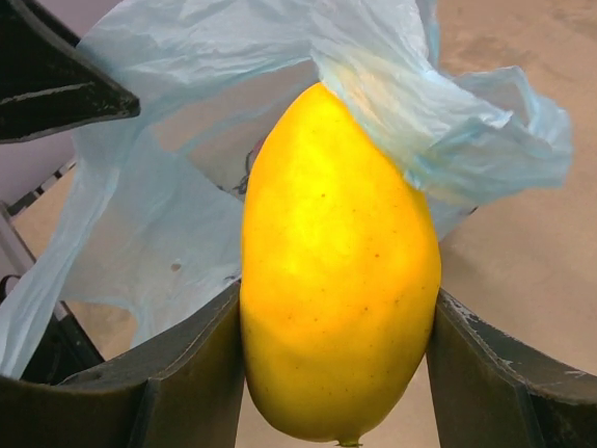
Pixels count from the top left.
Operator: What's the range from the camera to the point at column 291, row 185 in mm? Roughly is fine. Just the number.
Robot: 122
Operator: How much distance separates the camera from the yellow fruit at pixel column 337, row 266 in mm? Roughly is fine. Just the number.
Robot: 111
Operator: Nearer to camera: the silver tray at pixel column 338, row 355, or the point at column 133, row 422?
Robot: Silver tray not found.
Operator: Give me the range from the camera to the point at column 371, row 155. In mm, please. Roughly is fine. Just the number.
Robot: 123
